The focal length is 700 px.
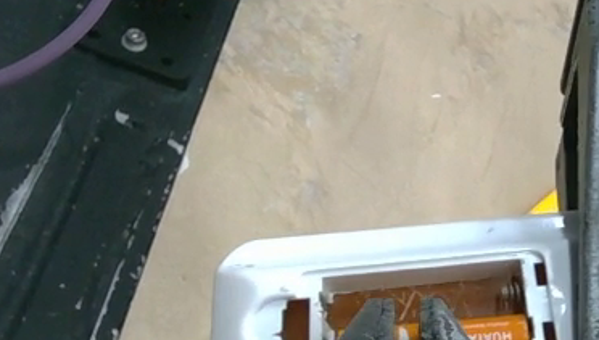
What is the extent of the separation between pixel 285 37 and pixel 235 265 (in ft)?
1.03

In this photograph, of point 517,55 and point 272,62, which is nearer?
point 272,62

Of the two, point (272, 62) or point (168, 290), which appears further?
point (272, 62)

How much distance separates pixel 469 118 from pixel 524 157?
0.05m

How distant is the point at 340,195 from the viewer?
15.87 inches

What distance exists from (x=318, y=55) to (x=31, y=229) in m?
0.21

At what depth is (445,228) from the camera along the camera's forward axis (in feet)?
0.53

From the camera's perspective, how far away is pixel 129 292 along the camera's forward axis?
33.6 cm

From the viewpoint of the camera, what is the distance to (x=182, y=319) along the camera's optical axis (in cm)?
33.4

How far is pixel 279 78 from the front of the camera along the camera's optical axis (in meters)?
0.44

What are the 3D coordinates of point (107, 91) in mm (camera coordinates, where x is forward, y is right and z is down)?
(397, -100, -42)

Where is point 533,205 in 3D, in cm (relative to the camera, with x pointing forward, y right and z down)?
(44.6, 15.5, 2.3)

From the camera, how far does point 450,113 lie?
1.541 ft

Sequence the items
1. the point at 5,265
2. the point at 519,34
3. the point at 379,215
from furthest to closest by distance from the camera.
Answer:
the point at 519,34
the point at 379,215
the point at 5,265

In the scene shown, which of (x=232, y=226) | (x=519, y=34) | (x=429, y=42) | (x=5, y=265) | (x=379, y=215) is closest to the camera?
(x=5, y=265)

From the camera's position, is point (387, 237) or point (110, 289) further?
point (110, 289)

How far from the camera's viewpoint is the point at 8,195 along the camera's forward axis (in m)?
0.34

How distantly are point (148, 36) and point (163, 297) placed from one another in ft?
0.52

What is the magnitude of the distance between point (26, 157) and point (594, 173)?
0.950 feet

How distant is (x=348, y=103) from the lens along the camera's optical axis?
445mm

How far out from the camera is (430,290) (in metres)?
0.16

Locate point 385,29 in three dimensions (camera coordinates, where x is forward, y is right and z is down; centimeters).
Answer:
(49.9, 6.3, -10.0)

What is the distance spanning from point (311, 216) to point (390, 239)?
0.745 feet
